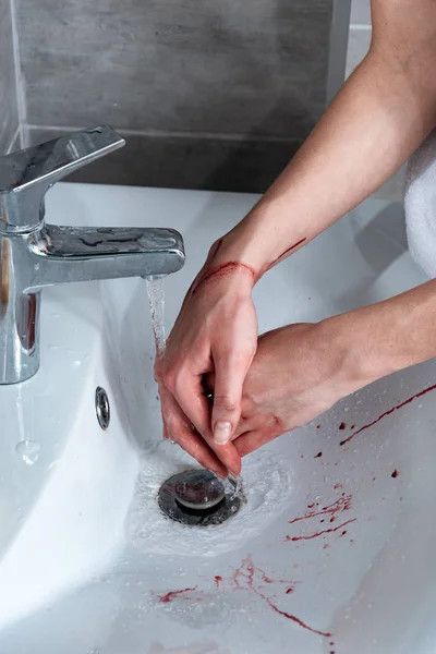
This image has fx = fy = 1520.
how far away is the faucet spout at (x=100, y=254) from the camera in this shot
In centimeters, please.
106 centimetres, roughly.
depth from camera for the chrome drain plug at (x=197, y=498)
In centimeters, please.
Depth: 115 centimetres.
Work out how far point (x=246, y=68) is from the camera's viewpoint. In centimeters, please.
Around 141 centimetres.
